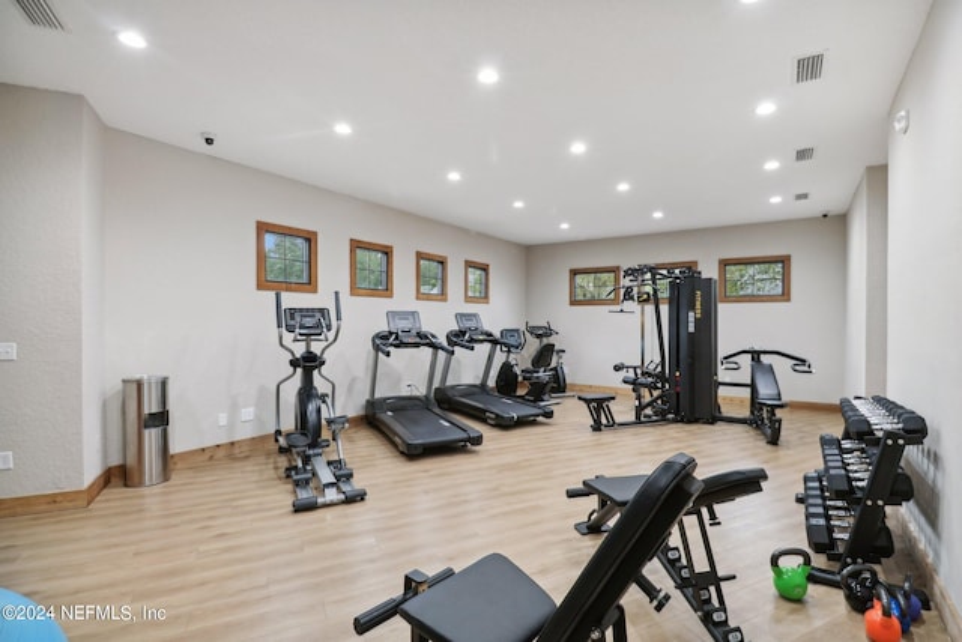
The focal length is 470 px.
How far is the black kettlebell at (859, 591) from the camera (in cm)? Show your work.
Edge pixels: (859, 563), (859, 612)
Actual size ≈ 22.4 cm
Size in pixels = 612 − 563 = 49 px
Depth = focal length × actual size / size in pixels = 470 × 22.4 / 49 = 214.9 cm
